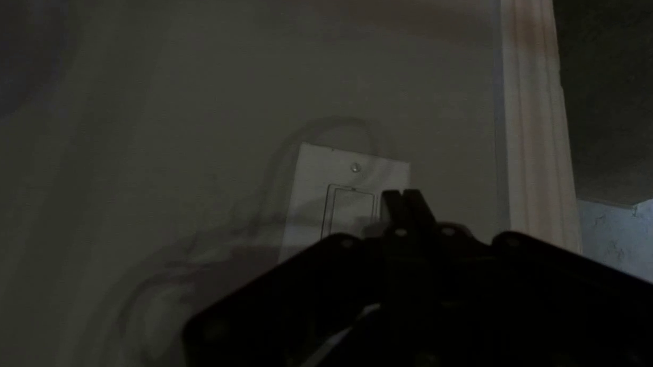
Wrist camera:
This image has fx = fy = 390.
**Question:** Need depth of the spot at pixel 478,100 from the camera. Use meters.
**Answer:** 0.299 meters

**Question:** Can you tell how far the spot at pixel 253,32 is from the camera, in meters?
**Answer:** 0.292 meters

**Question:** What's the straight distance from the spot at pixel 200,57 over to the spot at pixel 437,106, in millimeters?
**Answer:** 176 millimeters

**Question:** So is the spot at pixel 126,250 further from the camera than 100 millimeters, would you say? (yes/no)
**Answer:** yes

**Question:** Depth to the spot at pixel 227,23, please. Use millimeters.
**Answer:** 292 millimeters

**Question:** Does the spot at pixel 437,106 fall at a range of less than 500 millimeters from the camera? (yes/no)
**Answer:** yes

